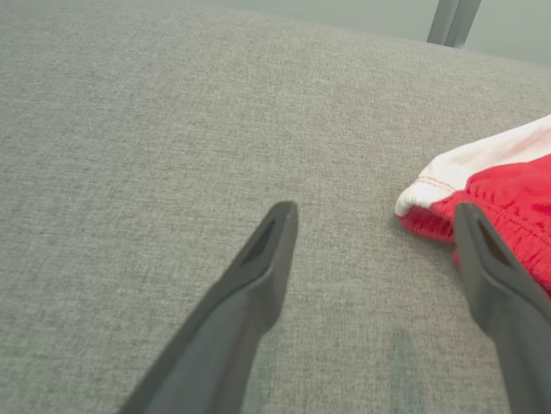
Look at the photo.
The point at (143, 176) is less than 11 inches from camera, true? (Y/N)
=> Y
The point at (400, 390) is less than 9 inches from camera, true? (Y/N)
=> Y
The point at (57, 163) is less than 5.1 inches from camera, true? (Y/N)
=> N
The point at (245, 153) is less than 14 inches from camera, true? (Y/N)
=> Y
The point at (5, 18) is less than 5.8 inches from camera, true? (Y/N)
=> N
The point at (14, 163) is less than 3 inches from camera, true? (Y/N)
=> N
